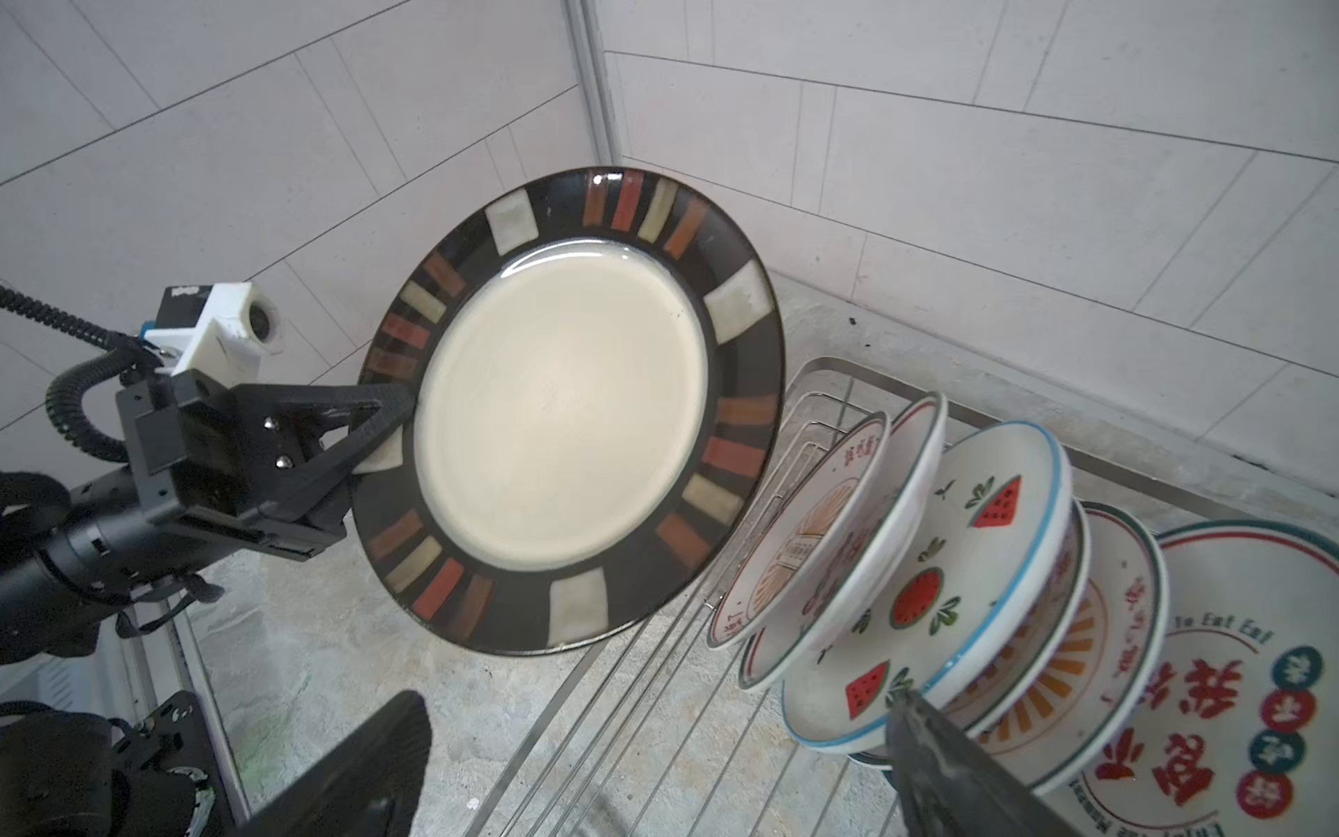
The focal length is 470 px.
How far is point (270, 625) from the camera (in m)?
0.455
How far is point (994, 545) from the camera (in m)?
0.207
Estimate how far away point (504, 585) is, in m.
0.204
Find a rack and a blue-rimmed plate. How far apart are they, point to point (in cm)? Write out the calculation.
Rack: pixel (653, 751), depth ≈ 34.4 cm
Blue-rimmed plate: pixel (946, 614), depth ≈ 20.5 cm
Difference in the image plane ≈ 18.7 cm
Depth difference = 34.4 − 20.5 = 13.9 cm
Total distance = √(difference in the image plane² + depth difference²) = √(18.7² + 13.9²) = 23.3 cm
